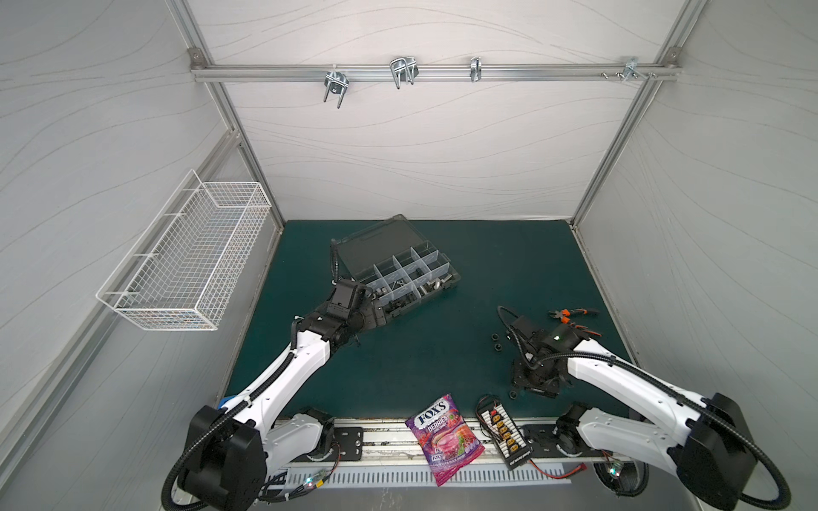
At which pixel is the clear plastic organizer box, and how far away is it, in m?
(397, 264), 1.055 m
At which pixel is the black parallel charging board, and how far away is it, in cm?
(491, 415), 77.8 cm
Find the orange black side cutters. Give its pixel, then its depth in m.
(563, 315), 0.968 m
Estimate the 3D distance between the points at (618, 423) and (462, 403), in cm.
34.8
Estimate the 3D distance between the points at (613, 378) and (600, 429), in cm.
17.1
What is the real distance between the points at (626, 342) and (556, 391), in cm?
45.1
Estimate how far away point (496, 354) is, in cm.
90.6
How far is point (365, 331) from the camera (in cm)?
75.6
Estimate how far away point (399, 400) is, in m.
0.810
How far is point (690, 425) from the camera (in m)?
0.419
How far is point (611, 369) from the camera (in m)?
0.513
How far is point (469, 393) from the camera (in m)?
0.829
